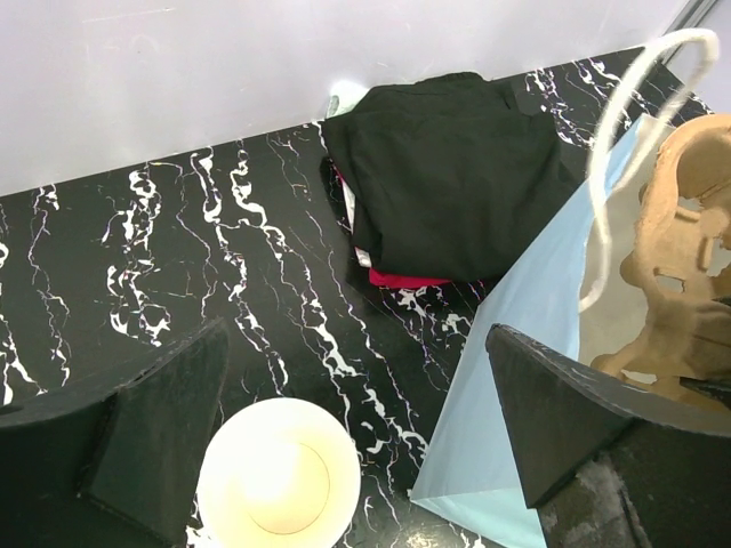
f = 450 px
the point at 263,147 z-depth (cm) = 55.2
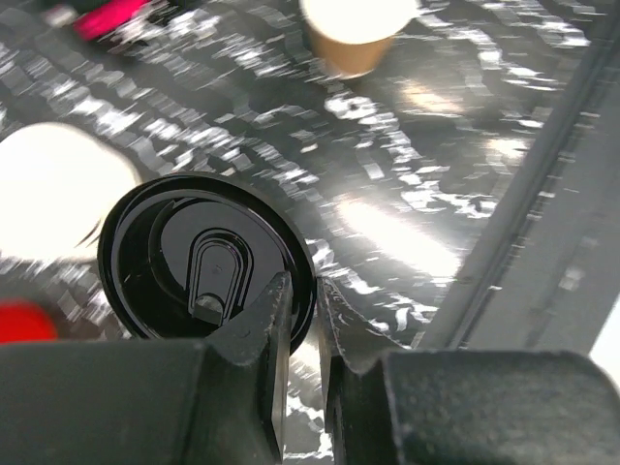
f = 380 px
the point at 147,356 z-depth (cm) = 3.3
